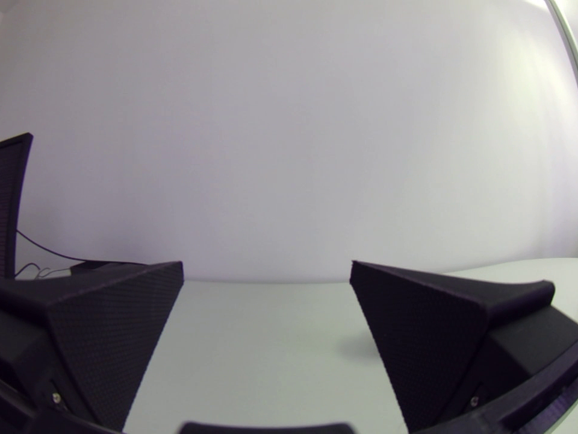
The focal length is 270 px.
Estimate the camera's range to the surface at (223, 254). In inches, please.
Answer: 32.7
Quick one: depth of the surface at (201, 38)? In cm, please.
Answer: 72.8
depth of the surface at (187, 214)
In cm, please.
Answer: 81.8
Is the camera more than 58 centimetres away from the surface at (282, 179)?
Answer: Yes.
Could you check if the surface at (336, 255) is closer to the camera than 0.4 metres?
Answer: No.
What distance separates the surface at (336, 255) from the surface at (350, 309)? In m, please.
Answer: 0.226
